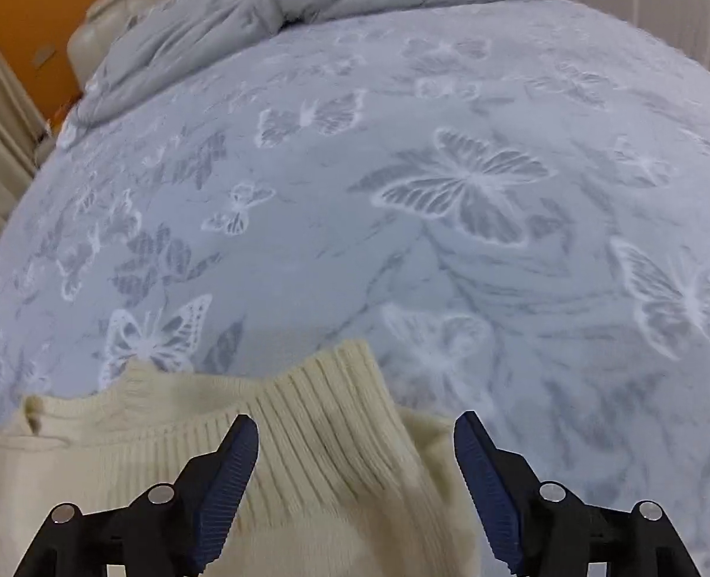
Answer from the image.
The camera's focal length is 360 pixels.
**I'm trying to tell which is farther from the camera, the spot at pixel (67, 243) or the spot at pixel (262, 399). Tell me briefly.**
That would be the spot at pixel (67, 243).

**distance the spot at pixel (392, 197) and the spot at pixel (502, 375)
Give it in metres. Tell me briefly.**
Looks like 0.150 m.

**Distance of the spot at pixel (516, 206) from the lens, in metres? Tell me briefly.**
The spot at pixel (516, 206) sits about 0.232 m away.

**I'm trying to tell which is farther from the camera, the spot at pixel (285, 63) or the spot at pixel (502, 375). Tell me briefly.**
Looks like the spot at pixel (285, 63).

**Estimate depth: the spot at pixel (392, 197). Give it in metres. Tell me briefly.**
0.261 m or so.

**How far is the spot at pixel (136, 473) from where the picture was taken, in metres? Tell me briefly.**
That's 0.158 m.

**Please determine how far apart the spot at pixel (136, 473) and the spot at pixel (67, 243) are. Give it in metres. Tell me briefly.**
It's about 0.397 m.

